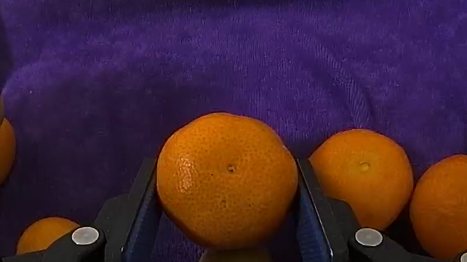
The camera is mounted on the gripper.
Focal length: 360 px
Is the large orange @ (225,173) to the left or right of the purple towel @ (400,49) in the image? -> left
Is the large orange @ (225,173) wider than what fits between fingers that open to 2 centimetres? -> yes
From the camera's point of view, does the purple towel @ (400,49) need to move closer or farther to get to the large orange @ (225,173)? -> closer
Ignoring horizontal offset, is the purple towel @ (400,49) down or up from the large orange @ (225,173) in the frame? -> up
